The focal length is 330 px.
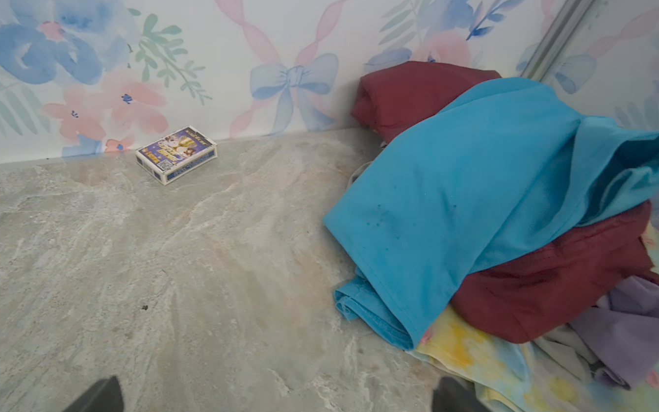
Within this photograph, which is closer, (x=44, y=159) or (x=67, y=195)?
(x=67, y=195)

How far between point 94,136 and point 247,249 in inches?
10.61

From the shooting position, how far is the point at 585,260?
328mm

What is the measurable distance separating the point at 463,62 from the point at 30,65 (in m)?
0.67

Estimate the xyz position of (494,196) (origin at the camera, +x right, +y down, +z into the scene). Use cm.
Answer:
(15.4, -0.8, 34.6)

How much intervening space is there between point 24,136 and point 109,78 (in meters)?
0.13

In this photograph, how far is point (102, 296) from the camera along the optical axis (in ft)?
0.91

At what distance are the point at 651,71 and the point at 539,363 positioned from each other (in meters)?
0.52

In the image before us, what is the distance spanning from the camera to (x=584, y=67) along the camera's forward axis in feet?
2.21

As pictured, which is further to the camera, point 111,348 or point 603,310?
point 603,310

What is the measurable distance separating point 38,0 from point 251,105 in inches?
10.65

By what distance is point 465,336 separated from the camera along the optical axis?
1.083 ft

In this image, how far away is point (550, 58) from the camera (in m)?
0.70

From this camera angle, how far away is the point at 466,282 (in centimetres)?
34.7

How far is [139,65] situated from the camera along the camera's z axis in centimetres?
37.9

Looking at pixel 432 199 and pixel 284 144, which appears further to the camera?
pixel 284 144

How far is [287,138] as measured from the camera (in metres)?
0.51

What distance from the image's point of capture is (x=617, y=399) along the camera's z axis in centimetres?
32.6

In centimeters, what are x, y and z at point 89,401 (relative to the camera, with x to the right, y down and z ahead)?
(-5.8, 4.4, 7.0)

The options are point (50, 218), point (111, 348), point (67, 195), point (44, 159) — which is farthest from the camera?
point (44, 159)

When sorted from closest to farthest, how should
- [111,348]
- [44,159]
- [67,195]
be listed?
[111,348] → [67,195] → [44,159]

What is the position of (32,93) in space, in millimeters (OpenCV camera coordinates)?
(-354, -125, 339)

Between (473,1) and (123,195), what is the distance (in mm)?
590
